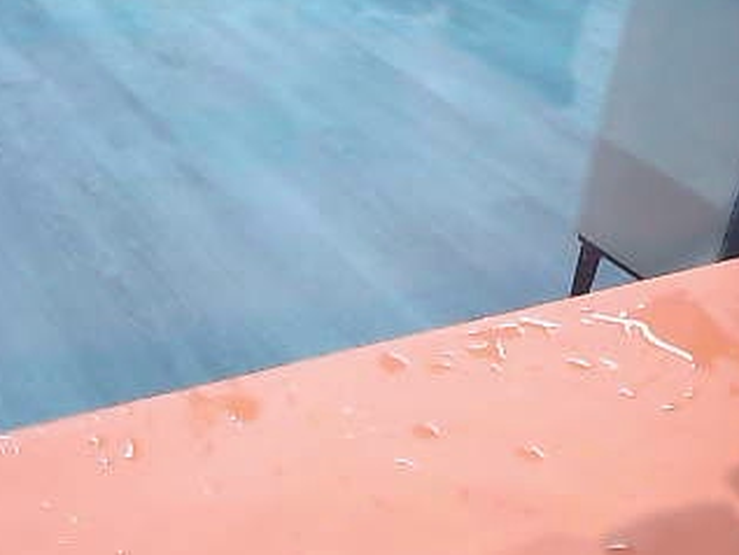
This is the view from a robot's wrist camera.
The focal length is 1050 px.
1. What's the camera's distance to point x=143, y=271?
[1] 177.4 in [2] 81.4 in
[2]
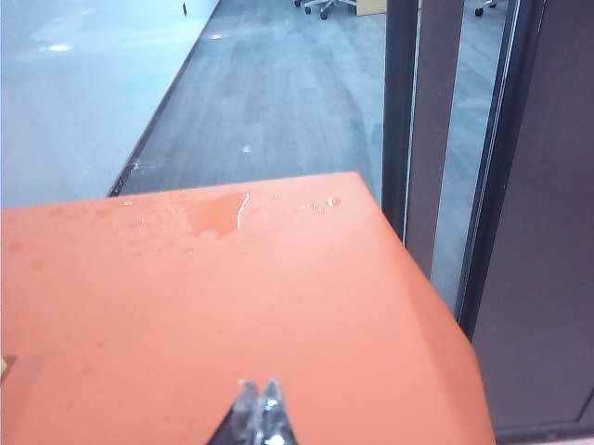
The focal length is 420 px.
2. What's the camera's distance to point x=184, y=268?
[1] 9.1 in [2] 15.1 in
[2]
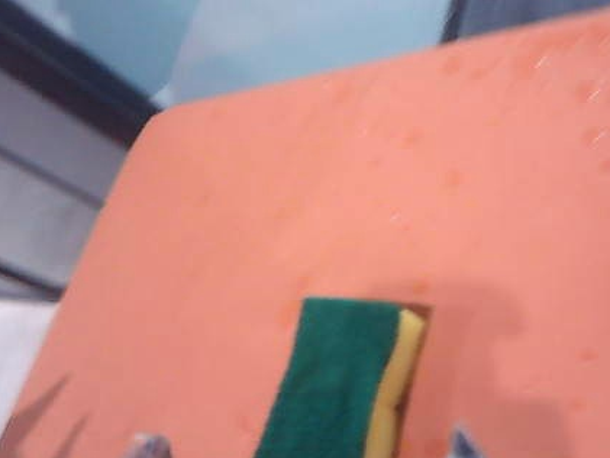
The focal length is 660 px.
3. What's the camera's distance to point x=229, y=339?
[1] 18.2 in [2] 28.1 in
[1]
